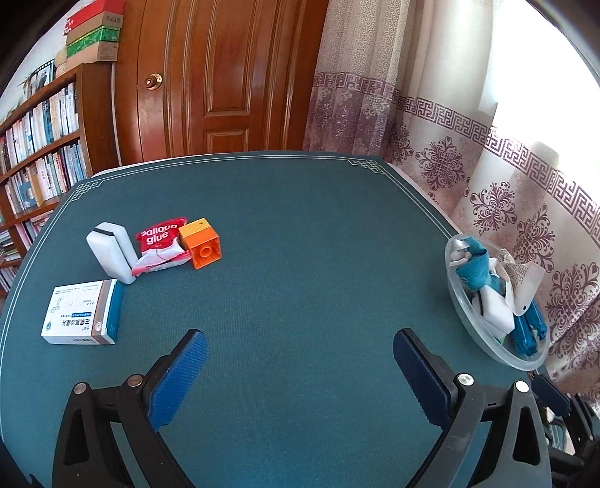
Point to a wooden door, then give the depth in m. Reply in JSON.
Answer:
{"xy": [224, 82], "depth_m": 0.652}

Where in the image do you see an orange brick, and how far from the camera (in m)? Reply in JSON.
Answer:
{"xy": [198, 244], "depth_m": 0.206}

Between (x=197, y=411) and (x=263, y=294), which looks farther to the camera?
(x=263, y=294)

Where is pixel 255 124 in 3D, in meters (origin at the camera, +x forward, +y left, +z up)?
(0.816, 0.194, 0.577)

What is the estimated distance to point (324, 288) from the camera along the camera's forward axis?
23.1 cm

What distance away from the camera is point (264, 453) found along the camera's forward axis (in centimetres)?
12.0

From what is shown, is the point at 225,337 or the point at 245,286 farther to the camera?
the point at 245,286

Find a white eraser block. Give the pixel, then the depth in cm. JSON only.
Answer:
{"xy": [109, 251], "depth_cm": 15.4}

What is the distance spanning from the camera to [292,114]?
0.823 m

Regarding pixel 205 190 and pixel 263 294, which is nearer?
pixel 263 294

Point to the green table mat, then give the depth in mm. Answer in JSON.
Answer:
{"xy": [293, 233], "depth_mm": 283}

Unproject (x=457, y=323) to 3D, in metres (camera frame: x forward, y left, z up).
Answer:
(0.218, -0.180, -0.069)

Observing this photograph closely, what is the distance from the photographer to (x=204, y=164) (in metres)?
0.392

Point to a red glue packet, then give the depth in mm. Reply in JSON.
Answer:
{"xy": [159, 244], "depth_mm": 206}

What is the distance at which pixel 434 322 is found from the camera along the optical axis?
216mm

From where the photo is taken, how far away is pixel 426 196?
43.0 cm

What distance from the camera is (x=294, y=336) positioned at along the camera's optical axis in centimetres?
19.0

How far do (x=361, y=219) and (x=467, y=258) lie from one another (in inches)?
6.37

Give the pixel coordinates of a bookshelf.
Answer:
[38, 149]

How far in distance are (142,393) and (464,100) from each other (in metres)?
0.643

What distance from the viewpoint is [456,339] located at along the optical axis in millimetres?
202

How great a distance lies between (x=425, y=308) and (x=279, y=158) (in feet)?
1.258

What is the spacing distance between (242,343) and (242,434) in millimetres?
76
